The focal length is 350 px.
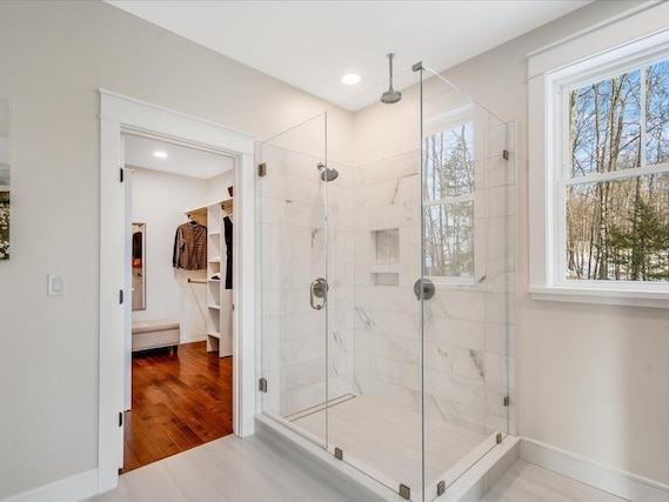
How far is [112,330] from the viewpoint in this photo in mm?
1984

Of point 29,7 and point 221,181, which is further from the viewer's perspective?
point 221,181

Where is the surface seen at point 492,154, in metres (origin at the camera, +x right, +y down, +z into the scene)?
(1.01, -0.62, 2.30)

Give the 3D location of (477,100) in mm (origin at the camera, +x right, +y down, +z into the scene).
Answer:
(1010, -1062, 2526)

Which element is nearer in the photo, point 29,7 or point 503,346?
point 29,7

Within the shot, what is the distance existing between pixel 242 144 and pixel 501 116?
1809mm

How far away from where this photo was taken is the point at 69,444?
1.84 meters

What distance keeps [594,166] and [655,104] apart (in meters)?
0.40

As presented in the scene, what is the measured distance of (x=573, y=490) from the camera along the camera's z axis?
1953 mm

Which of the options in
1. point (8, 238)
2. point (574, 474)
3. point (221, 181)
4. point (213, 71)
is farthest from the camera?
point (221, 181)

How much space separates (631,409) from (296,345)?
2028mm

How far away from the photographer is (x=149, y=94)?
2160mm

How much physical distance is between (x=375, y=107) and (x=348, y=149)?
43cm

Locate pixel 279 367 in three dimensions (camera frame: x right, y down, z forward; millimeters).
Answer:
(-424, 888, 2699)

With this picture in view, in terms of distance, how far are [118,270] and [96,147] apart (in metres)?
0.70

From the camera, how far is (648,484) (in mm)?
1832

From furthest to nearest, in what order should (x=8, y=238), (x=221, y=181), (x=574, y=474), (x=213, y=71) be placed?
(x=221, y=181) → (x=213, y=71) → (x=574, y=474) → (x=8, y=238)

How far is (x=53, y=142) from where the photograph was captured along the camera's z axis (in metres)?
1.81

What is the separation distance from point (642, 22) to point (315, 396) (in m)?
2.98

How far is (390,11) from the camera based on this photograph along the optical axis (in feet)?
6.85

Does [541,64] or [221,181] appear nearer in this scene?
[541,64]

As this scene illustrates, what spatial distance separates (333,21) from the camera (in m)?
2.17

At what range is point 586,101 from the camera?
220 centimetres
